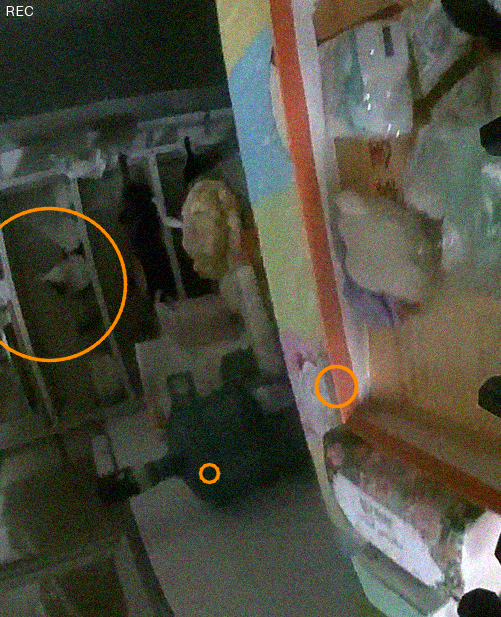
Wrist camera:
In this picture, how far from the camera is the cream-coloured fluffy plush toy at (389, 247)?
Around 21 centimetres.
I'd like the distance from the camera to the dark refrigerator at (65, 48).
Around 157 centimetres.
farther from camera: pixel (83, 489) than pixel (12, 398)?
No.
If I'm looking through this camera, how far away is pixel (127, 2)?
Around 164 centimetres.
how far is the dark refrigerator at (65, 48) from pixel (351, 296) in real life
Around 180 centimetres.
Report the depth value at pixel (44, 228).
Around 195 centimetres.
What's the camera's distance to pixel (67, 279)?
Around 188 centimetres.
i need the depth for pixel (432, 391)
Around 27 centimetres.
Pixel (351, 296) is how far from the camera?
Around 27 centimetres.
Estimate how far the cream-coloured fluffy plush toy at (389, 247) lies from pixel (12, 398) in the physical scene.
Around 227 centimetres.
